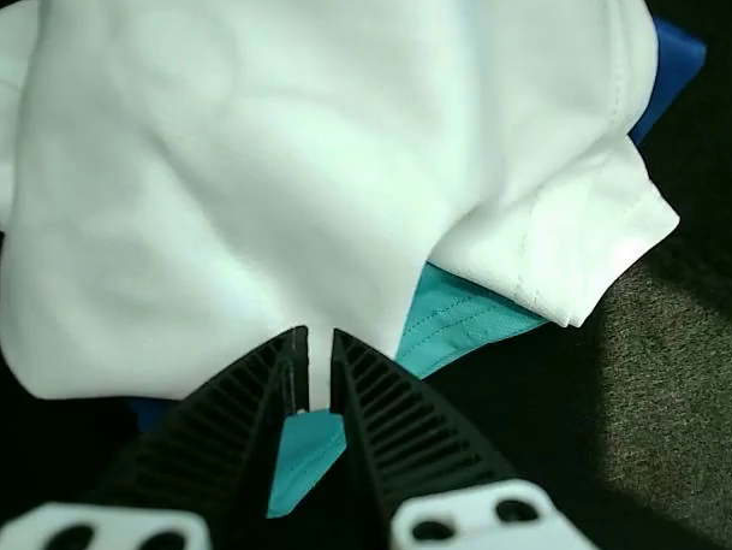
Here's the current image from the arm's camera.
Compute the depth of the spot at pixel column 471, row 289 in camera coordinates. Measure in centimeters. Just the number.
18.6
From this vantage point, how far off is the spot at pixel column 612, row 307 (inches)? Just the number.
7.9
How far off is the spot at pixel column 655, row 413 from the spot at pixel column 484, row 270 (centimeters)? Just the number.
10.7
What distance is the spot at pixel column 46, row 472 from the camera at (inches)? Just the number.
8.9
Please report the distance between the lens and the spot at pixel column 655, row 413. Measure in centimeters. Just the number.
21.5
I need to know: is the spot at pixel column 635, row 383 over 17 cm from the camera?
Yes
